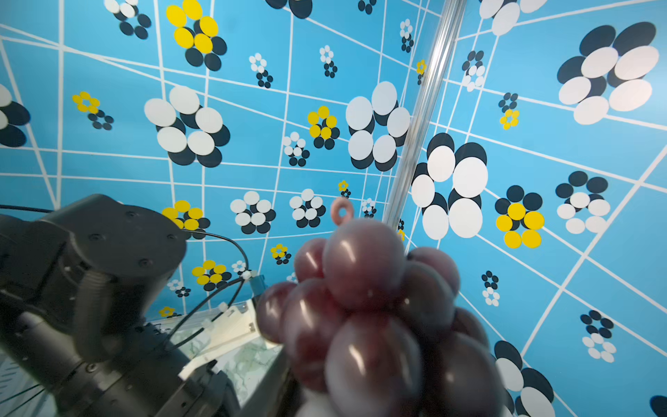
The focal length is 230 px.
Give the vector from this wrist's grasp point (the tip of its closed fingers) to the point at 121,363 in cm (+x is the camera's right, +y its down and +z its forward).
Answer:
(-15.7, 5.2, 6.6)

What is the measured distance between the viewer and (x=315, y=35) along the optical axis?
0.50 m

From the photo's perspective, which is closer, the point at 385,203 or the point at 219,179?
the point at 219,179

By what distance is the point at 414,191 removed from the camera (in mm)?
696

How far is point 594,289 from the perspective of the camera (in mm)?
368

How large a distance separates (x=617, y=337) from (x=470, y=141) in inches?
15.60

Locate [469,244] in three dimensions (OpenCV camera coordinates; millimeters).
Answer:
(288, 89, 549)

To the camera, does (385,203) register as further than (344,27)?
Yes

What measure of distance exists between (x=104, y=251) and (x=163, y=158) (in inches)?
16.58

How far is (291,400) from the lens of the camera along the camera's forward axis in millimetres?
68

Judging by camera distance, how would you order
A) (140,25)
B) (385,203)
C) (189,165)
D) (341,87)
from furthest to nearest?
(385,203) → (341,87) → (189,165) → (140,25)

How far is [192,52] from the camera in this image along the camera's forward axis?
0.43 metres

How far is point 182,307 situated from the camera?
23.66 inches

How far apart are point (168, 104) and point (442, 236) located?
0.67 meters

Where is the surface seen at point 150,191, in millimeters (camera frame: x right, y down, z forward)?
(-410, -25, 485)

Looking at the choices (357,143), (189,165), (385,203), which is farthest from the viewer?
(385,203)

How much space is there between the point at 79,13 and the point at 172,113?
16.5cm

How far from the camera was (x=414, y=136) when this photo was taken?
2.176 feet

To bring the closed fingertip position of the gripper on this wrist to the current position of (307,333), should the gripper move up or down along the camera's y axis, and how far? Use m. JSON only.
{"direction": "up", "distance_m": 0.018}

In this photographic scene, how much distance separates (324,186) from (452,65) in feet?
1.41

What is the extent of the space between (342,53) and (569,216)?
53.3 cm

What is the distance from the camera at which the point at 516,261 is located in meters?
0.46

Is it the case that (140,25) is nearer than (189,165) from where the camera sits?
Yes

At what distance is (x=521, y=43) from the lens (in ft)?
1.48

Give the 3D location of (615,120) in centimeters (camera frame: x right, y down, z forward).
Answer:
(40.0, -11.6, 34.6)

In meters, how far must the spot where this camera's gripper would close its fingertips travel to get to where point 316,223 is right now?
0.58

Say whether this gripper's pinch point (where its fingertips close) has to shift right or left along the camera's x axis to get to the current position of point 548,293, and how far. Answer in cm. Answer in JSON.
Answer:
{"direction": "right", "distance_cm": 36.2}
